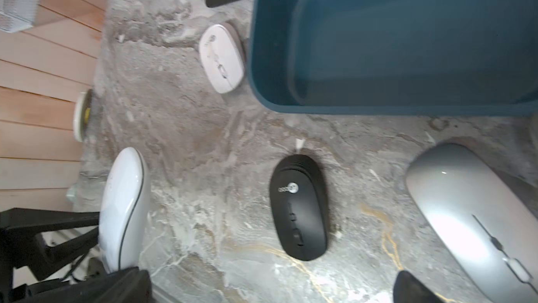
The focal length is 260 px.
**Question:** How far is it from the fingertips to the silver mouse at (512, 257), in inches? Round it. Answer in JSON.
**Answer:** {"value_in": 7}

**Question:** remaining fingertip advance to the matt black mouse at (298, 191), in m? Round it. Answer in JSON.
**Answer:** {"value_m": 0.14}

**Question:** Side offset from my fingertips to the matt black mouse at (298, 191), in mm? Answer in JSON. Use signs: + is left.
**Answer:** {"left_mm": -25}

